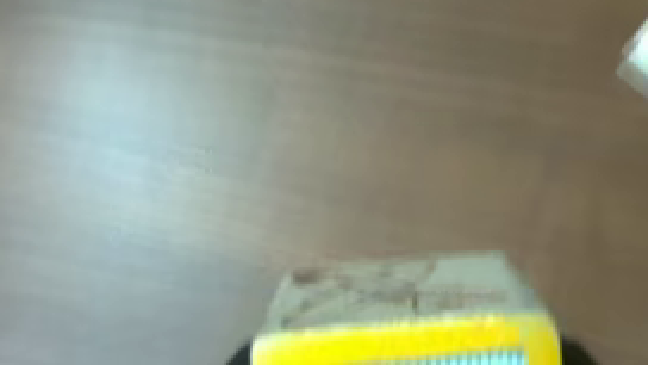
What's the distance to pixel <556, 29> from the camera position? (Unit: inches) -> 17.4 in
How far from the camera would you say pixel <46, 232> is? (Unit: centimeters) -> 46.5 cm
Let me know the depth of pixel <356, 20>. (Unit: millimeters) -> 456 mm
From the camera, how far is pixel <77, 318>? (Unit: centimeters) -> 45.7 cm
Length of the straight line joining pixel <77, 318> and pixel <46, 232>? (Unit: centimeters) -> 5.2 cm
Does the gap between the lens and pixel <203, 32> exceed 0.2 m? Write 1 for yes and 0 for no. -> 1
